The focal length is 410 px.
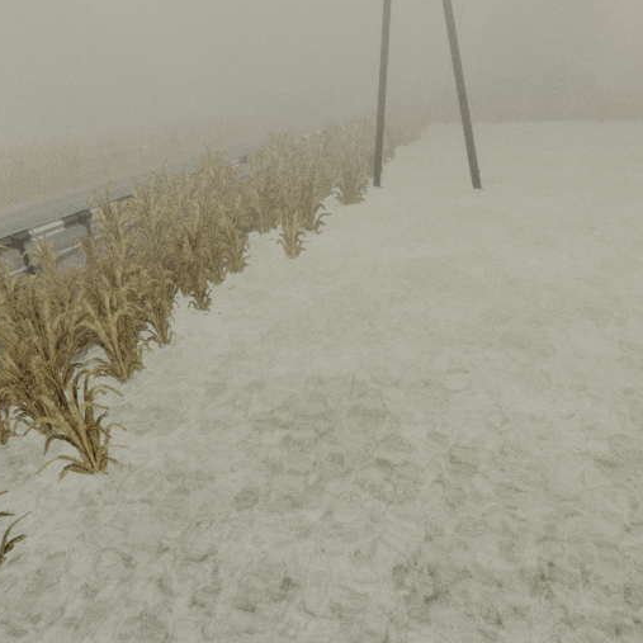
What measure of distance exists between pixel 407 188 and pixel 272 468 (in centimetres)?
1643

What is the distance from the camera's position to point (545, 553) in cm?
393

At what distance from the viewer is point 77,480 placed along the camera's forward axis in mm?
4605

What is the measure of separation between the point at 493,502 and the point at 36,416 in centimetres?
549

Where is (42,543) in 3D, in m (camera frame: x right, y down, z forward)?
(-2.93, 2.34, 3.89)

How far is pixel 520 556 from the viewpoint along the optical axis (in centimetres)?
390

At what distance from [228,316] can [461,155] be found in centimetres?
2314

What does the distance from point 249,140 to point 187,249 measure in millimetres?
29653

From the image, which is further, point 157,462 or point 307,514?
point 157,462

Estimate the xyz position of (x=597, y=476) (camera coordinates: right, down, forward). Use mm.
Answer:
(3102, 1769, 4747)

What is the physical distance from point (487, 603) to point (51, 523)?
4.46m

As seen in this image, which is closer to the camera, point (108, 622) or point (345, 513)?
point (108, 622)

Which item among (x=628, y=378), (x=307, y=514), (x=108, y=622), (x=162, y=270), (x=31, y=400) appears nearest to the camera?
(x=108, y=622)

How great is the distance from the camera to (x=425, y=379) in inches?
250

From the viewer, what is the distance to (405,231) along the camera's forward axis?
12.9 metres

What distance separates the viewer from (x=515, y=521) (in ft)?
13.9

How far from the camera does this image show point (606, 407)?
577cm

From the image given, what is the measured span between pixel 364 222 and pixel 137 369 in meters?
9.77

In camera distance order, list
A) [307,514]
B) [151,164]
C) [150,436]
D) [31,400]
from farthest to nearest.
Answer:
[151,164], [150,436], [31,400], [307,514]

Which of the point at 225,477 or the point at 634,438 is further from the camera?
the point at 634,438

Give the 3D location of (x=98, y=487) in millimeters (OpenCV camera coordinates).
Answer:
(-2669, 1989, 4514)
